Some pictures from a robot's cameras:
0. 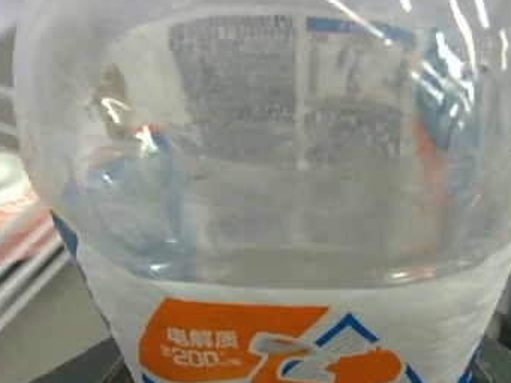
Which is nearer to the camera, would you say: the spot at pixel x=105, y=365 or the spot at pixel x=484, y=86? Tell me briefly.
The spot at pixel x=484, y=86 is nearer the lens.
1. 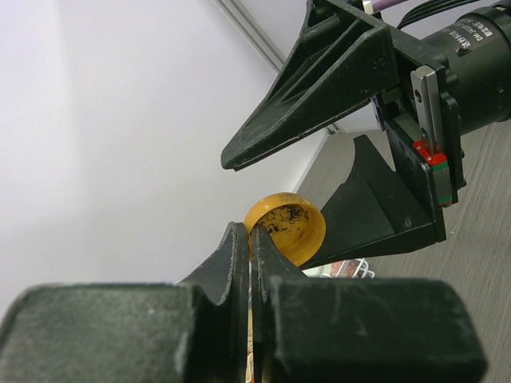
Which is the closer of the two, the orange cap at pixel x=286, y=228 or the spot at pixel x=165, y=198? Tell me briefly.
the orange cap at pixel x=286, y=228
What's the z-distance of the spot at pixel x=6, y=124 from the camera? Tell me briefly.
It's roughly 0.538m from the lens.
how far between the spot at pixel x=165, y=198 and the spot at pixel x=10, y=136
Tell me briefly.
Around 0.297m, point to point.
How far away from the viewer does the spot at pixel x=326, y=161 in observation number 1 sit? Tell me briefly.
The spot at pixel x=326, y=161 in observation number 1 sits about 0.825m away.
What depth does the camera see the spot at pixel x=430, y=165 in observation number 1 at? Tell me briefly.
Approximately 0.143m.
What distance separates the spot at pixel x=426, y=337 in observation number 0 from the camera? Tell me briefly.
That's 0.068m.
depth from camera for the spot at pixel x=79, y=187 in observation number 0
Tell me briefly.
About 0.069m from the camera.
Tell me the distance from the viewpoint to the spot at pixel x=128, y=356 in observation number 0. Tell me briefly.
0.077m, roughly.
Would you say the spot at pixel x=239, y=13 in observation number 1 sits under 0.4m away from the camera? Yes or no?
no
